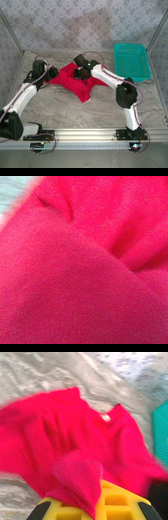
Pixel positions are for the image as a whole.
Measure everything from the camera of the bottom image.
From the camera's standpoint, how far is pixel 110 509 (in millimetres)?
58

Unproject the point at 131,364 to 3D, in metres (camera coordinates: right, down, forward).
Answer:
(0.169, -0.255, 0.476)

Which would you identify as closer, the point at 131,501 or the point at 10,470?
the point at 131,501

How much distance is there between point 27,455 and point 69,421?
104mm

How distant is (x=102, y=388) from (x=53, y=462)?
0.289 metres

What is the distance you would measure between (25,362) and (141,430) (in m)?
0.418

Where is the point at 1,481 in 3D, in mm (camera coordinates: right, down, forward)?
(-132, 73, 227)

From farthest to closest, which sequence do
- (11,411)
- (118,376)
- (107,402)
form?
(118,376) > (107,402) > (11,411)

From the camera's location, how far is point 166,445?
468mm

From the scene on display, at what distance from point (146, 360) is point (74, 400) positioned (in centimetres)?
32.2

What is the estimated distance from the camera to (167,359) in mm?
443

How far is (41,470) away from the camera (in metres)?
0.233

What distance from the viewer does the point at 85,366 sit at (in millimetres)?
405

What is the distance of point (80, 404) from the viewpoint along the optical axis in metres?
0.328

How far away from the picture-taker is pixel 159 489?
0.537 ft

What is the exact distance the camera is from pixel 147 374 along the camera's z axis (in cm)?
51.1
